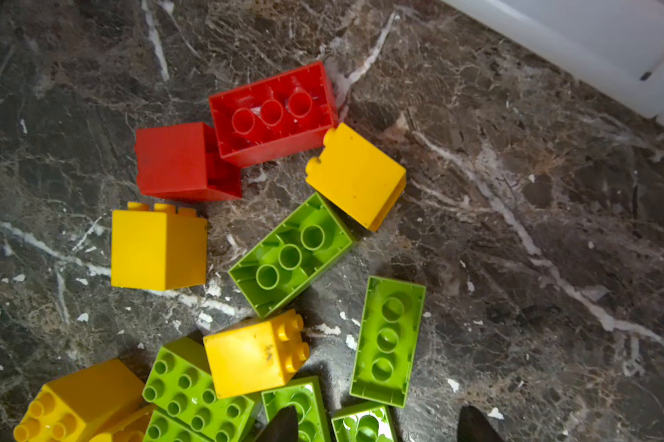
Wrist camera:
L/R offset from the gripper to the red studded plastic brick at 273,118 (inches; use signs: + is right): -2.2
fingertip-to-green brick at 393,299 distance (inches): 2.7
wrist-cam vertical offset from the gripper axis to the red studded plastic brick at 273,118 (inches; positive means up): 3.3
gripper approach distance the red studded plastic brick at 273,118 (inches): 4.2
